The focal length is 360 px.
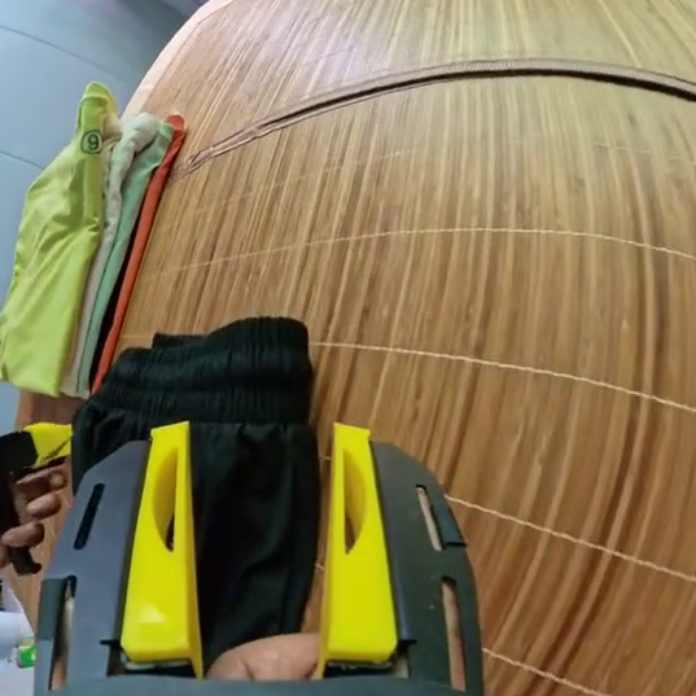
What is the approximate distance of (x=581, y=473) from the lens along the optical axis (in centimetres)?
11.4

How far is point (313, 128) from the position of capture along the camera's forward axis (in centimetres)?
25.0

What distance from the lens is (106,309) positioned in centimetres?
32.7

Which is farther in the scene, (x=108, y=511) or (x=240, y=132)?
(x=240, y=132)

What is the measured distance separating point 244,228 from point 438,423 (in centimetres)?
19.3

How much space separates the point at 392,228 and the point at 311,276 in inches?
2.02

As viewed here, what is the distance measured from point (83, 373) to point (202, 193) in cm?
21.5

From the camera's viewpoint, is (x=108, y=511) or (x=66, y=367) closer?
(x=108, y=511)

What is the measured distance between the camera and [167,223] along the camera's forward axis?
32.9 centimetres

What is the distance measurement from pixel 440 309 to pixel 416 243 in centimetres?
3.8

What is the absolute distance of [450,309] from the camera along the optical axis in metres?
0.160

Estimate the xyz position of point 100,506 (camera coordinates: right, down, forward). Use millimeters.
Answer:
(-58, 35, 65)

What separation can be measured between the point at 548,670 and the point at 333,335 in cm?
17.6

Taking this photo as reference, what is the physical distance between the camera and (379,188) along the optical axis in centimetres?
20.1

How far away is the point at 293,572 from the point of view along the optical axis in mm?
147

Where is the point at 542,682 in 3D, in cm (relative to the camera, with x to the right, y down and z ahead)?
(8.4, 11.4, 8.8)

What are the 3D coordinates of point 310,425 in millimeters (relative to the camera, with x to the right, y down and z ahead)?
(-18, 38, 176)

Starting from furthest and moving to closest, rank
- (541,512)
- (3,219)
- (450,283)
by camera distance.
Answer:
(3,219)
(450,283)
(541,512)

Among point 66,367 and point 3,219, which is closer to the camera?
point 66,367

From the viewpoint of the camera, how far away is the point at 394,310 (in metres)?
0.173

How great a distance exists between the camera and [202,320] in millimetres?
249

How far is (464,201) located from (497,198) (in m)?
0.016

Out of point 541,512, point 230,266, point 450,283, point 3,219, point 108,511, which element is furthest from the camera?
point 3,219
